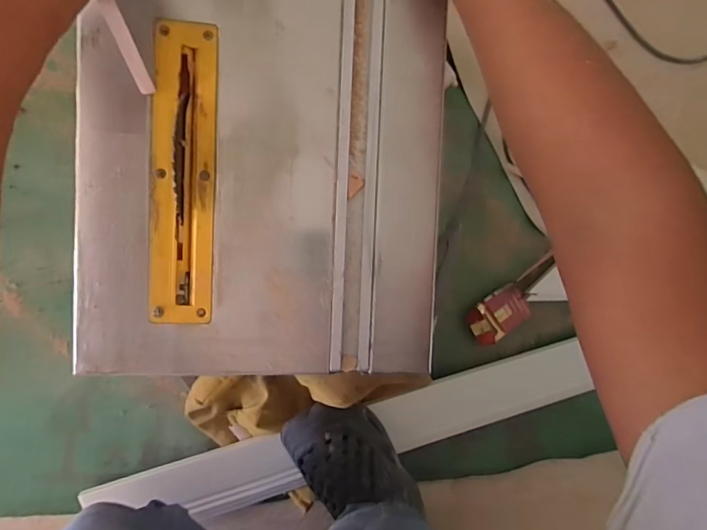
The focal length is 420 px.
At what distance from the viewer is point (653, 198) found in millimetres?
230

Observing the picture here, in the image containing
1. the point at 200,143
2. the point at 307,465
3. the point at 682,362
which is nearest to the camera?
the point at 682,362

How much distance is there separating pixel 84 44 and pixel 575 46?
0.358 m

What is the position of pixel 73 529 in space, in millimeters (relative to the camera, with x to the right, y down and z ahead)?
(-290, 273, 439)

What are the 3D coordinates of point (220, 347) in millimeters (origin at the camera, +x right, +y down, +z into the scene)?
(-112, 70, 357)

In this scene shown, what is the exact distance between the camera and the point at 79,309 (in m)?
0.340

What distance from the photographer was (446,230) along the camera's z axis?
677 mm

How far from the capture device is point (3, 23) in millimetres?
220

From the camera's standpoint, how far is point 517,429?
65.0 centimetres

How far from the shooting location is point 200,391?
0.555 meters

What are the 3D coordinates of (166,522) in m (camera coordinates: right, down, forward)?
(-0.210, 0.290, 0.478)

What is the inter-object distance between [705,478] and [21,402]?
0.736 m

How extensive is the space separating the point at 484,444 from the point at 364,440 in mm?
211

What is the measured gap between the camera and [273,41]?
1.154ft

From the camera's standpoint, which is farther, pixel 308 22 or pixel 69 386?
pixel 69 386

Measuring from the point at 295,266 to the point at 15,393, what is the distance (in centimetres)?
50.2

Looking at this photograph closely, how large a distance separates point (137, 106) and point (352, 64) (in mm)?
180

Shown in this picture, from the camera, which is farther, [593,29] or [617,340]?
[593,29]

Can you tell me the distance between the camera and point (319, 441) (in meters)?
0.547

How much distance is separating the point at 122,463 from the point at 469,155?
0.689 meters

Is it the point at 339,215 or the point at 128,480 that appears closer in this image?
the point at 339,215

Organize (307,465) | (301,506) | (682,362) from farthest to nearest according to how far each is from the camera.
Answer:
1. (301,506)
2. (307,465)
3. (682,362)

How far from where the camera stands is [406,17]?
0.363 meters
